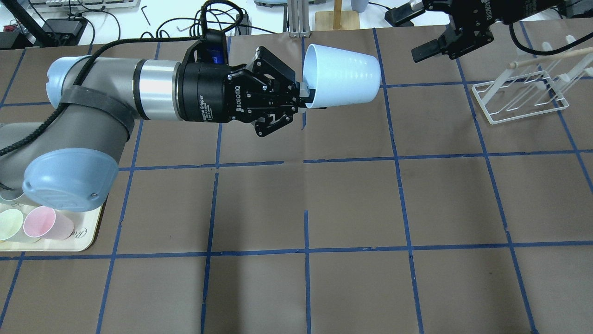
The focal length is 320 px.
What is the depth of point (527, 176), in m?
0.831
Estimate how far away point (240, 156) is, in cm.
90.2
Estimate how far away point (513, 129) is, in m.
0.893
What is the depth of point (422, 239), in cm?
78.3
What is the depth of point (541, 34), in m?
1.027
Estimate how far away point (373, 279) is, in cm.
74.9
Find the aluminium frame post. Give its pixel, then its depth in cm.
(299, 17), 99.4 cm
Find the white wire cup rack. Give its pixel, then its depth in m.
(513, 96), 0.900 m
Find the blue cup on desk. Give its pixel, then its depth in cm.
(358, 6), 117.9 cm
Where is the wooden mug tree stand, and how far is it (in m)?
(338, 19), 1.146 m
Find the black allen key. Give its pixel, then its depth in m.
(143, 13), 1.279 m
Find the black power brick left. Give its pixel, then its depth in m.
(58, 32), 1.225 m
